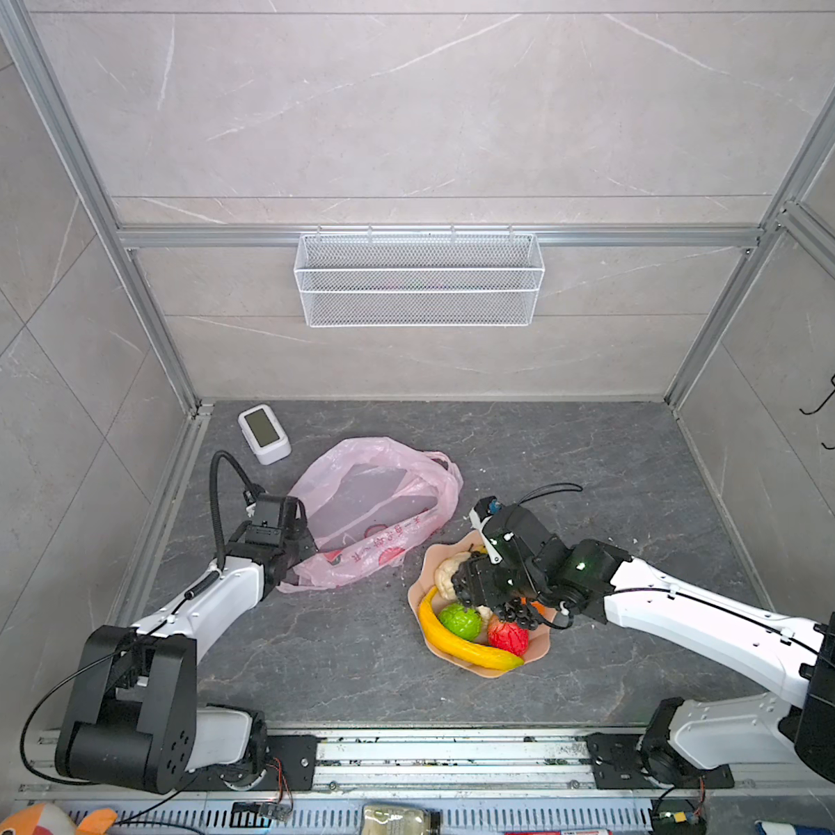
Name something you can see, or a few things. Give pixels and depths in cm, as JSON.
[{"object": "green fake fruit", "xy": [466, 623], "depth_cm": 80.7}, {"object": "yellow fake banana", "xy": [461, 646], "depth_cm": 78.0}, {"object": "pink plastic bag", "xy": [368, 502], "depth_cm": 104.5}, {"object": "aluminium mounting rail", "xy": [762, 761], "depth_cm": 53.8}]
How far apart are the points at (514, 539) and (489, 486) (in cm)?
47.4
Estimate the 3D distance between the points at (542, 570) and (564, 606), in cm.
5.1
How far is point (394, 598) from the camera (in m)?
0.92
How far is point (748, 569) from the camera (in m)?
1.01
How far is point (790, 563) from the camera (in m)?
0.93
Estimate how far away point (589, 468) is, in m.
1.11
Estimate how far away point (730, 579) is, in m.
0.95
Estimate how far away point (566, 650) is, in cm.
85.9
